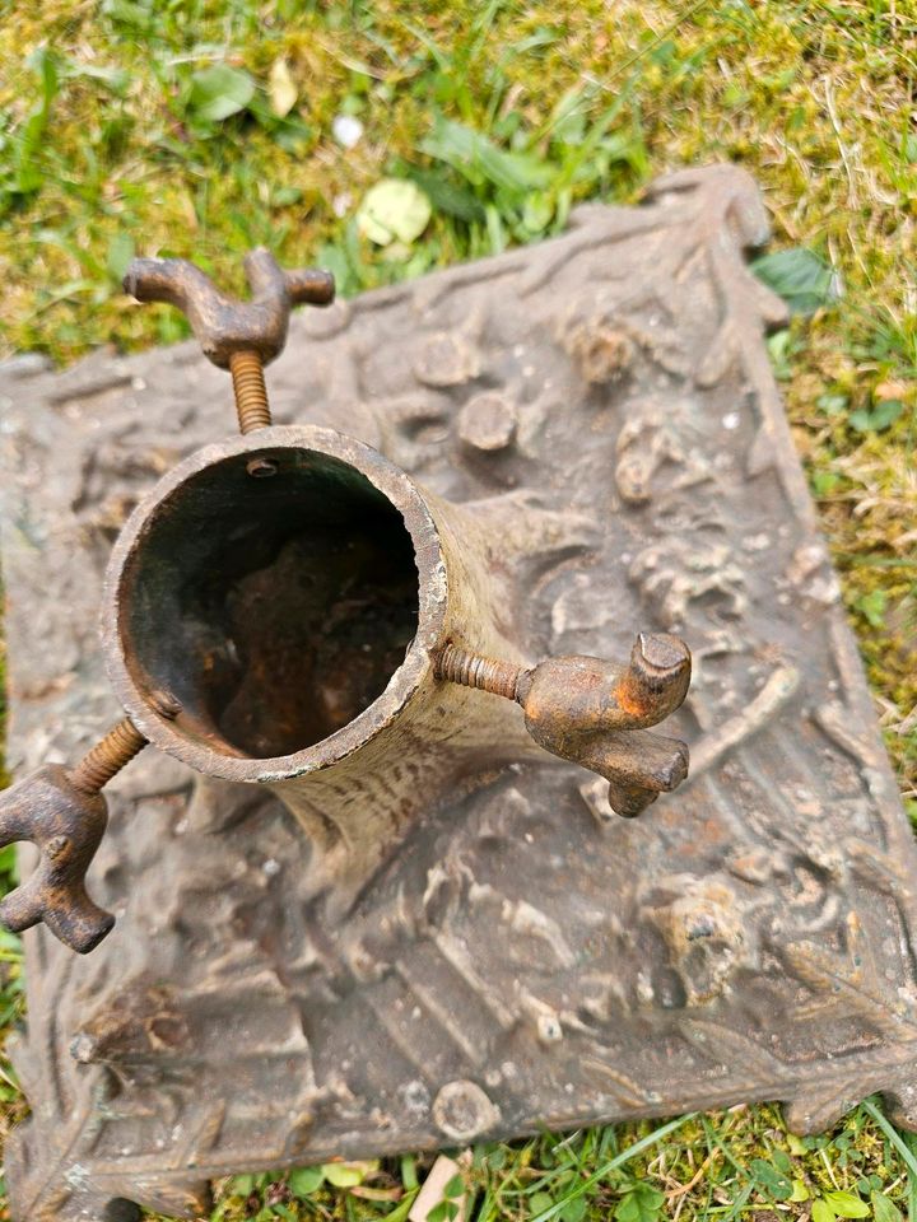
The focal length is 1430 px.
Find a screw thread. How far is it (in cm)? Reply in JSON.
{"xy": [250, 391], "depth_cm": 30.8}
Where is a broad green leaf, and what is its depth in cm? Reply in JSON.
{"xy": [797, 278], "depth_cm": 39.1}
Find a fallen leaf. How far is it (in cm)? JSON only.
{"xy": [394, 211], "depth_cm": 42.9}
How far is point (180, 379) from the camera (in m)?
0.394
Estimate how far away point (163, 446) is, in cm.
37.8
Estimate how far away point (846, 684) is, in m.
0.339
